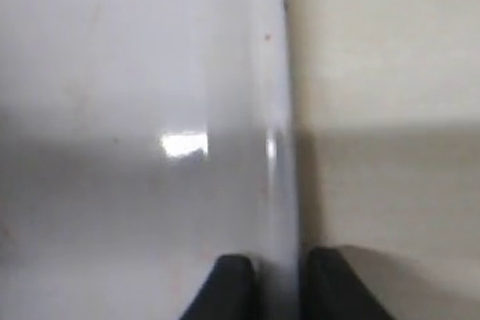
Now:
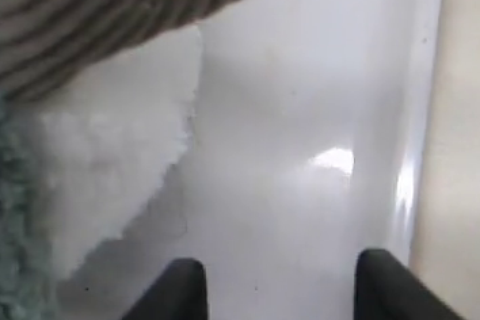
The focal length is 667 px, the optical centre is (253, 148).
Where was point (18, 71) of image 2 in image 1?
out of view
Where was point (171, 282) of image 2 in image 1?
on the gripper
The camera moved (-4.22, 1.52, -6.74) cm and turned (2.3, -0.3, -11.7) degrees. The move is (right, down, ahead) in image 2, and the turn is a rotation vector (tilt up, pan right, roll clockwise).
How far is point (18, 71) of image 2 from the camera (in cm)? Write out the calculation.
Same point in image 1: out of view, so can't triangulate
Depth ≈ 11.2 cm
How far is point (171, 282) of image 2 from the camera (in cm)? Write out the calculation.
Same point in image 1: it moves with the camera, so can't triangulate
Depth ≈ 10.4 cm
